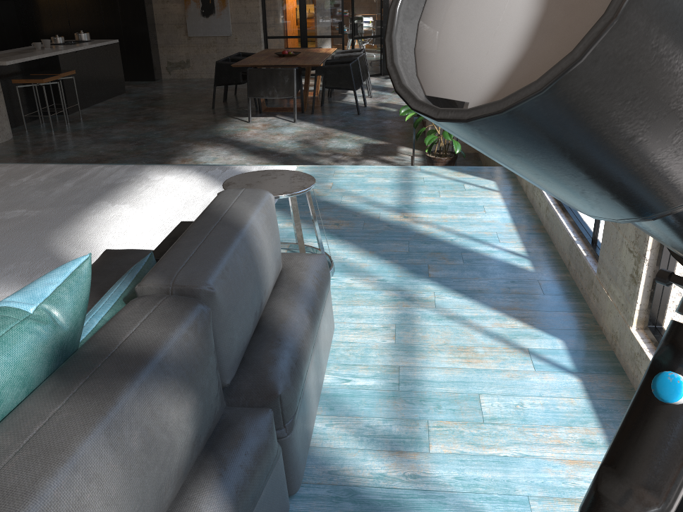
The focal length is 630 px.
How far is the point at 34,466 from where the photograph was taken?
960 millimetres

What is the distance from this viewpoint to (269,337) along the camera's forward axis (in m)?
1.88

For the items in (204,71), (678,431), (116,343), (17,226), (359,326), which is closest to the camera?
(678,431)

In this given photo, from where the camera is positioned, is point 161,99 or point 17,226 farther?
point 161,99

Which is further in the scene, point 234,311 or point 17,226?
point 17,226

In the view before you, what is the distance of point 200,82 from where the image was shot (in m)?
12.8

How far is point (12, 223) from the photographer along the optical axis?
3.93 meters

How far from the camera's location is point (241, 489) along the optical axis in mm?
1390

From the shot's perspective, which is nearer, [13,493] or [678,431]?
[678,431]

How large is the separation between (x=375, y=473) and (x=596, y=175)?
1757 millimetres

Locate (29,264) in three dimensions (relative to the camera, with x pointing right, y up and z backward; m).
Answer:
(-1.67, -0.04, -3.35)

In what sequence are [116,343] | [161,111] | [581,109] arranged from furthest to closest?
[161,111]
[116,343]
[581,109]

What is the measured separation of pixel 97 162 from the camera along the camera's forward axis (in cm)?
709

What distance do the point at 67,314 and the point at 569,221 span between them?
275 centimetres

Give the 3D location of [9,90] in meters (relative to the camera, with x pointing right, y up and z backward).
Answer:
(-4.69, 2.34, -8.85)

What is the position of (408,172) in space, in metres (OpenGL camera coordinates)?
(0.52, 0.65, -4.86)

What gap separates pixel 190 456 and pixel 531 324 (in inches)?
69.5

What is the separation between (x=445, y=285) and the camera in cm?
303

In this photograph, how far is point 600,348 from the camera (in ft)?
8.19

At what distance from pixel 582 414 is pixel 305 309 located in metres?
1.00

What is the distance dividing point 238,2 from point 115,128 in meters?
5.32

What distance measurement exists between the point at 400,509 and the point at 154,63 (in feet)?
42.4

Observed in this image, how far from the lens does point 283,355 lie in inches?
71.4
